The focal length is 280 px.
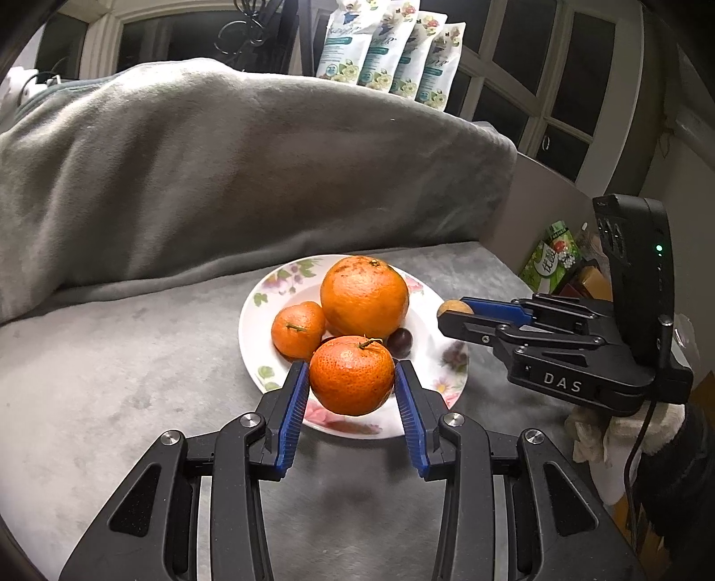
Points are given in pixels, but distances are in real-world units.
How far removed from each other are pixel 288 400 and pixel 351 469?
0.10m

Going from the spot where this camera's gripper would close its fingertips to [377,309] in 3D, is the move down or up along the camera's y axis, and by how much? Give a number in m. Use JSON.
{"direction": "up", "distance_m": 0.026}

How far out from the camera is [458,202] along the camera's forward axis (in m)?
0.36

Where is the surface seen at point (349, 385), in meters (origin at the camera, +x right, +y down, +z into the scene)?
(-0.001, 0.036, 0.108)

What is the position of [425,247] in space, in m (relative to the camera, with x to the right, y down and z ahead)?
(0.105, -0.071, 0.381)

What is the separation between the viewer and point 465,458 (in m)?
0.06

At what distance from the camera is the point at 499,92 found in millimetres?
1053

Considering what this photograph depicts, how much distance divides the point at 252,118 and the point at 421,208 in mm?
243

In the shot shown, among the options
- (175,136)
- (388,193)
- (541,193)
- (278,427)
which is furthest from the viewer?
(541,193)

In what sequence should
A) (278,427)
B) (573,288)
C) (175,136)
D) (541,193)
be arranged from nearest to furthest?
(278,427)
(175,136)
(541,193)
(573,288)

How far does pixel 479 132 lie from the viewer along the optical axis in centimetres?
29.9

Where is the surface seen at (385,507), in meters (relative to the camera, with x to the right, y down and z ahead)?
(0.021, 0.130, 0.132)

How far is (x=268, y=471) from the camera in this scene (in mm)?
62

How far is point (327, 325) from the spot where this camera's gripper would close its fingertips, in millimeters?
89

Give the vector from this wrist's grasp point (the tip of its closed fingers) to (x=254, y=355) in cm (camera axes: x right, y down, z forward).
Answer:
(-6.4, 0.4, 4.1)

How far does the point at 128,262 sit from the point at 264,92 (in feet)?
0.68

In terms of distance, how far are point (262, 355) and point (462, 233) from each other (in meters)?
0.37

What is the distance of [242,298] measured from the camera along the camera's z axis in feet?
0.79

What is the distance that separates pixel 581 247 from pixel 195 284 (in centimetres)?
119.0

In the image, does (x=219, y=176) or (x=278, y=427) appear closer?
(x=278, y=427)

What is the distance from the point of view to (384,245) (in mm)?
358

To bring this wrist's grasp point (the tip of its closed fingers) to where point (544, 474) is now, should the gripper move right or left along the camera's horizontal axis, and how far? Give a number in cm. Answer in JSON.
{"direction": "right", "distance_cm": 4.9}

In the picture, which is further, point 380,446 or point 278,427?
point 380,446

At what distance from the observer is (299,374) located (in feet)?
0.35

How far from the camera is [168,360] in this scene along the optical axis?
17.5 cm

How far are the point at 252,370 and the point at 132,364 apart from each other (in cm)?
11.2

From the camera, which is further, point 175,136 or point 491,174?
point 491,174
